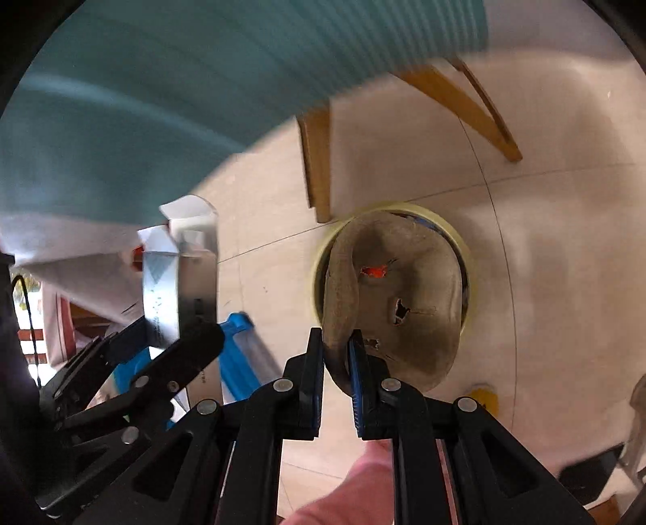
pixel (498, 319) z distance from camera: 46.3 cm
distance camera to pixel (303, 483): 73.7 cm
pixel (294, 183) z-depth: 72.1 cm
